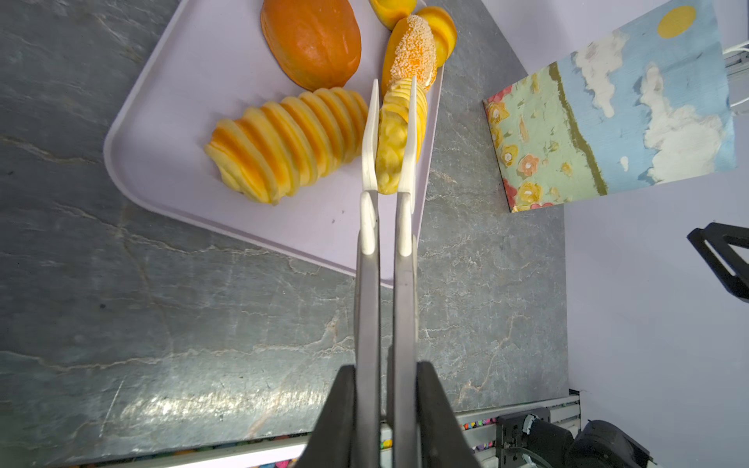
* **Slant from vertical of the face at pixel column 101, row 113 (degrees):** 90
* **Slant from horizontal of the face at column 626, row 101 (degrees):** 85
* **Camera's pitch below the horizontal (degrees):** 51
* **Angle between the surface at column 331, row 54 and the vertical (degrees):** 72
